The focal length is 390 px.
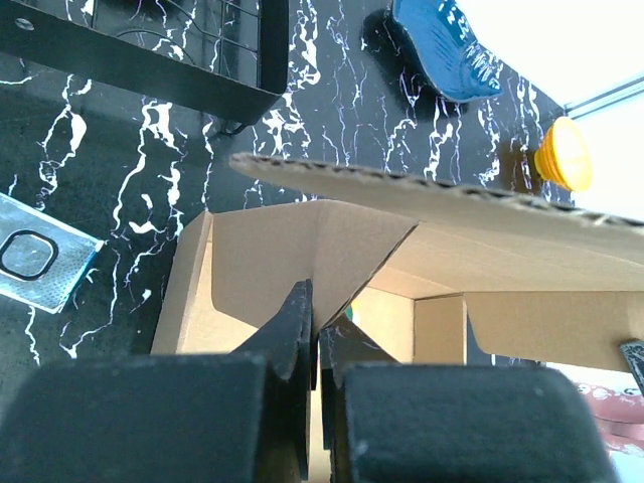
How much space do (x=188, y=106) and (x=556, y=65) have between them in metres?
0.689

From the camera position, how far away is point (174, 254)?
11.40 inches

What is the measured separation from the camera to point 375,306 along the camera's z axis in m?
0.384

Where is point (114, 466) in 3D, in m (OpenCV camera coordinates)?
(-0.017, 0.018, 0.031)

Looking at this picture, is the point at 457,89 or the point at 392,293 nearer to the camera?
the point at 392,293

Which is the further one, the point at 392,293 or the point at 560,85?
the point at 560,85

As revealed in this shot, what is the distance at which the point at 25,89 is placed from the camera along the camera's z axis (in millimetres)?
254

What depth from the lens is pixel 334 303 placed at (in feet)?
0.330

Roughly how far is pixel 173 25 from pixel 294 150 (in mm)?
142

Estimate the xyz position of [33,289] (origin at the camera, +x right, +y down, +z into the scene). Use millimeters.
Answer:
(-155, 24, 207)

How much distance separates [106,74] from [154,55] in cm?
4.1

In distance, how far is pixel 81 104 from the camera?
0.271 meters

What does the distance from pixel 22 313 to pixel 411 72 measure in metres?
0.469

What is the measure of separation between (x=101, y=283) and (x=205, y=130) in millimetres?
144

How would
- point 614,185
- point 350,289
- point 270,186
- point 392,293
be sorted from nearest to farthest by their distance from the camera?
point 350,289
point 270,186
point 392,293
point 614,185

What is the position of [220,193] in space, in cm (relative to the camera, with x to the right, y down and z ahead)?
(-8.4, -4.2, 31.9)

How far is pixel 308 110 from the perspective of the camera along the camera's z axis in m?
0.387

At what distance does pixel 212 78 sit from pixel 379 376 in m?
0.260

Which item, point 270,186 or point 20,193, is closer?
point 20,193

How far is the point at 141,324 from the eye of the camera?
26.9cm

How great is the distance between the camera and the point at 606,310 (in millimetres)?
277

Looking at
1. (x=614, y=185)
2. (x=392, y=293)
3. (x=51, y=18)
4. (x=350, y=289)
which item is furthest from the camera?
(x=614, y=185)

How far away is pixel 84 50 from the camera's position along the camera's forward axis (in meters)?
0.226
